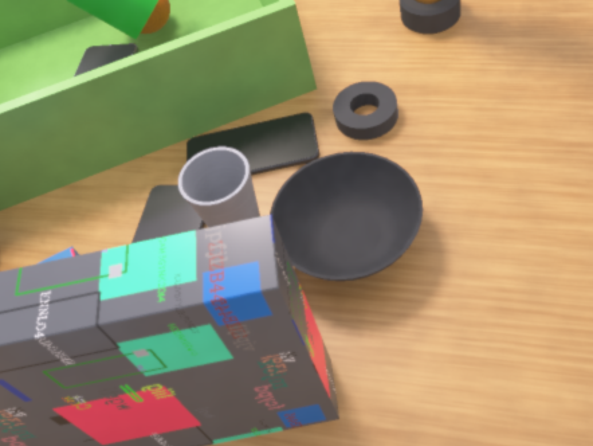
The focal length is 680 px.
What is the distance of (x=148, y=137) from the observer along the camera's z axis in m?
0.750

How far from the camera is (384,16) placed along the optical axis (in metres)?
0.820

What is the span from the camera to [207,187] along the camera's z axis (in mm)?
654

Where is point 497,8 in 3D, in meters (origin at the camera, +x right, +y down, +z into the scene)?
(0.238, -0.254, 0.789)

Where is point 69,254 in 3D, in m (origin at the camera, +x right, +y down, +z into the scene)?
(-0.219, 0.030, 0.675)

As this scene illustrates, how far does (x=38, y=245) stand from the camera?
0.725 m

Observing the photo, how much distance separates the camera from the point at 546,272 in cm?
58.7

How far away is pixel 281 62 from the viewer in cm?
72.7

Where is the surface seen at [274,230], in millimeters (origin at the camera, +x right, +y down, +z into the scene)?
(-13, 4, 407)

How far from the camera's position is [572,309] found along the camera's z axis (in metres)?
0.563

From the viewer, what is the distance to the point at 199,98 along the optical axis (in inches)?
28.76

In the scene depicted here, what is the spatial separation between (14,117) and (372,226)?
1.195 feet

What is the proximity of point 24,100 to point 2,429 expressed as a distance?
0.325 m

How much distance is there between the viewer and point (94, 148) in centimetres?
73.8

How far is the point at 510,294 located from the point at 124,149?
43.3 centimetres
